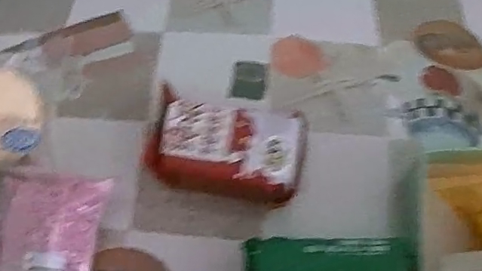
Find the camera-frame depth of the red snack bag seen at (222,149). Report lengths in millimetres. Approximately 218 mm.
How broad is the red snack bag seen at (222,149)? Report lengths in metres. I'd say 0.043 m.
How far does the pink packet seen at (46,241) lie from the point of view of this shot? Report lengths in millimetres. The pink packet seen at (46,241) sits about 193 mm away.
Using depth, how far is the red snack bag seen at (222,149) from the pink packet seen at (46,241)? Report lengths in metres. roughly 0.091 m
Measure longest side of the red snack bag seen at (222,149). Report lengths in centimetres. Roughly 7.3 cm.
